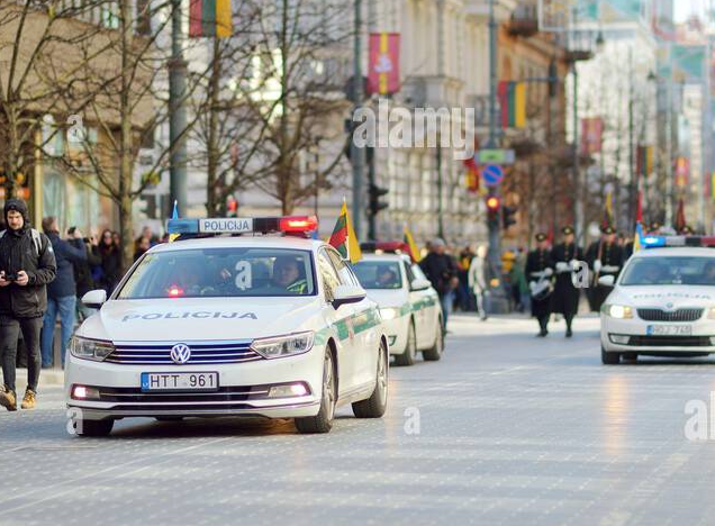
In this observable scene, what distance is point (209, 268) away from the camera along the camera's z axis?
18687mm

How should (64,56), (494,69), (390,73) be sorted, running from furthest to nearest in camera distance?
(494,69) > (390,73) > (64,56)

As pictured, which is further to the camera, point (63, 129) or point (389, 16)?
point (389, 16)

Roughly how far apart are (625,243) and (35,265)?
30.3 m

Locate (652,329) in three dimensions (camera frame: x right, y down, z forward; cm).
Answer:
(392, 89, 3084)

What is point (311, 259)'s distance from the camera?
18.7 m

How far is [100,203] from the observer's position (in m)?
49.8

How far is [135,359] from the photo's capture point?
1716 centimetres

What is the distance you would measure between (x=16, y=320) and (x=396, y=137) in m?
47.1

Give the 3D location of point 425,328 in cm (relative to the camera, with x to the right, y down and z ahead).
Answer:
(97, 93, 3310)

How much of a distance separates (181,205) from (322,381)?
17260 millimetres

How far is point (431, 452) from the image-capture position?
53.4 ft

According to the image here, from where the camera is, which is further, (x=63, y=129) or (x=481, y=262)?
(x=481, y=262)

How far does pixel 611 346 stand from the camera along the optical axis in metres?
31.0

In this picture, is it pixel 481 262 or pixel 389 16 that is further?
pixel 389 16

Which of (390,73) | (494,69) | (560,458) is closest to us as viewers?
(560,458)

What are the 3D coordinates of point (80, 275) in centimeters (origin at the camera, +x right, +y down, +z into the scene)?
(-378, 17, 3188)

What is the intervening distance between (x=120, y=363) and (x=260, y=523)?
17.8 feet

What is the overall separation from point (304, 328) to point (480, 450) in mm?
1766

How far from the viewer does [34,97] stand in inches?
1340

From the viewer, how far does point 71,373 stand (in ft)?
57.5

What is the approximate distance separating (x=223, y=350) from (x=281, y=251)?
1918mm

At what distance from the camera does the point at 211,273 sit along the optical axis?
734 inches
